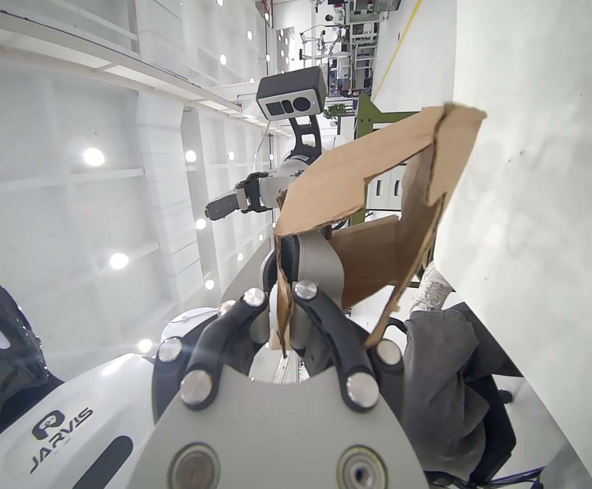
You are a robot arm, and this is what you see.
What's farther from the viewpoint: the spot at [314, 332] or the spot at [189, 235]?
[a] the spot at [189, 235] [b] the spot at [314, 332]
[a] the spot at [189, 235]

How far from the camera would you say the spot at [119, 233] is?
[a] 6.9m [b] 3.6m [c] 1.8m
[b] 3.6m

Judging from the image, how far is the spot at [144, 190] from the spot at [314, 332]?
[a] 4.6m [b] 3.1m [c] 2.1m
[a] 4.6m

I need the actual distance from the spot at [274, 67] to the spot at [503, 110], not the on-screen one.
[a] 14.6m [b] 7.1m
[b] 7.1m

For the spot at [144, 190] and the spot at [274, 67], whose distance to the camera is larger?
[a] the spot at [274, 67] [b] the spot at [144, 190]
[a] the spot at [274, 67]

Estimate depth: the spot at [503, 110].
[a] 0.3m [b] 0.2m
[a] 0.3m

